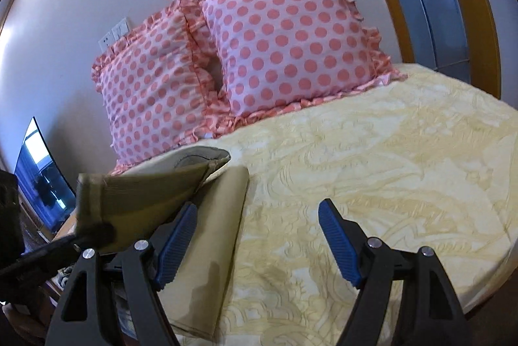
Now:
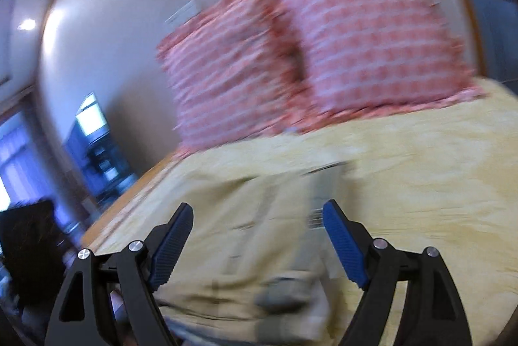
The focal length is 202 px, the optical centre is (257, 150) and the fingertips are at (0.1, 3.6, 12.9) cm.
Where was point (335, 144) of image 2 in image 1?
[245, 141]
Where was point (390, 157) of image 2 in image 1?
[293, 144]
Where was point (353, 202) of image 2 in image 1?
[253, 188]
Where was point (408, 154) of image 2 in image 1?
[312, 140]
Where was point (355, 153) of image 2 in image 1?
[261, 147]
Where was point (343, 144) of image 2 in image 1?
[252, 140]
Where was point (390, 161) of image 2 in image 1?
[292, 148]
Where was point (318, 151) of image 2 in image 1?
[231, 149]
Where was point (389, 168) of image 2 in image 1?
[290, 154]
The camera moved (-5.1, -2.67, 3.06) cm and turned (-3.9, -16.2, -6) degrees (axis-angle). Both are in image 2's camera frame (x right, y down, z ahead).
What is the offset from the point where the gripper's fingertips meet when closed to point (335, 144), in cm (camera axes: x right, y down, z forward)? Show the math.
Match in image 1: (245, 141)
Lens distortion: too large to triangulate
Depth ≈ 33.8 cm
Right of the camera ≈ 13.6 cm
Down from the camera ≈ -1.0 cm
Offset = (right, down, depth) − fingertips = (13.6, -1.0, 33.8) − (0.1, 3.6, 12.9) = (13.5, -4.6, 20.9) cm
Between the fingers? no
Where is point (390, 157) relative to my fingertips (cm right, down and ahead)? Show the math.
Match in image 1: (293, 144)
Lens distortion: too large to triangulate
Depth ≈ 23.9 cm
Right of the camera ≈ 18.6 cm
Down from the camera ≈ 1.0 cm
Offset = (right, down, depth) − fingertips = (18.6, 1.0, 23.9) − (0.1, 3.6, 12.9) = (18.5, -2.6, 11.0) cm
Between the fingers? no
